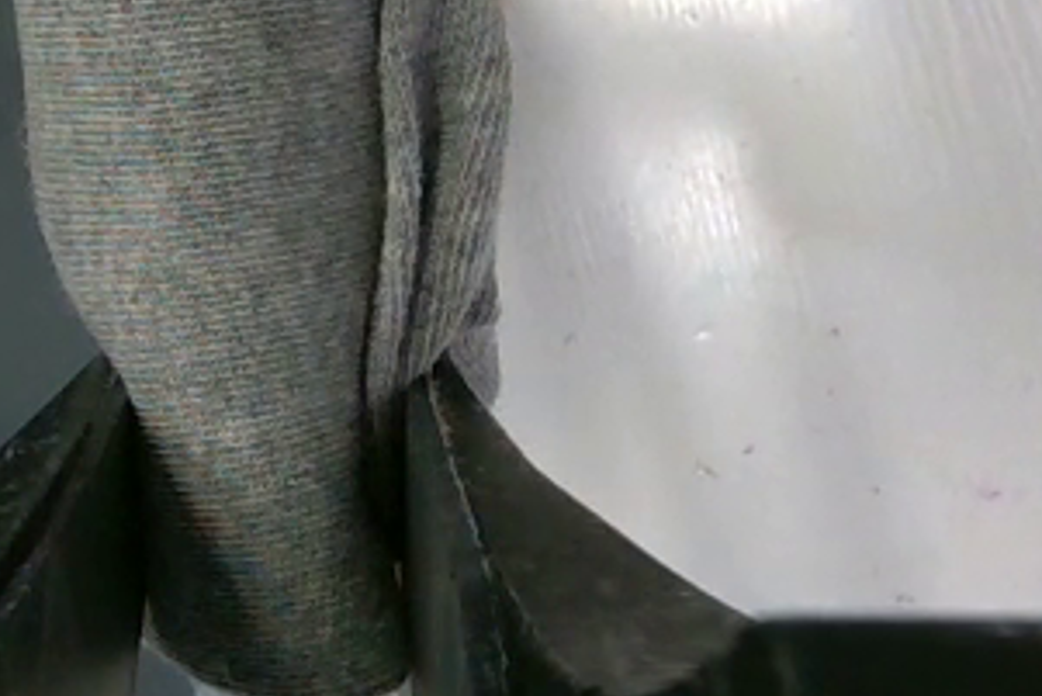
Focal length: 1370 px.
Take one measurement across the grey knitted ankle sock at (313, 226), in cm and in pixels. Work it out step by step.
Real size: about 4.2 cm
Edge pixels: (56, 256), (496, 205)
Apparent size = sqrt((496 - 56)^2 + (256 - 205)^2) = 443 px
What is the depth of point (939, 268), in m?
0.371
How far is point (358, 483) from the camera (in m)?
0.102
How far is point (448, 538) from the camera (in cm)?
9.8
